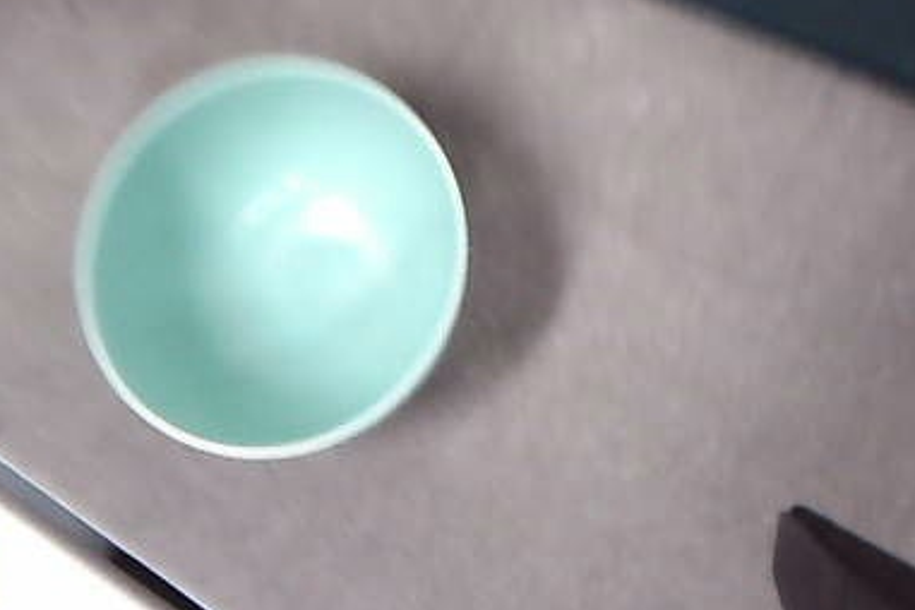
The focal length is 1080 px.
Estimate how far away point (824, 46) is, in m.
0.342
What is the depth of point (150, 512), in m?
0.364
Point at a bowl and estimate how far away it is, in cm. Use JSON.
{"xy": [274, 246], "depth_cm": 36.6}
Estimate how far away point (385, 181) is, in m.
0.350
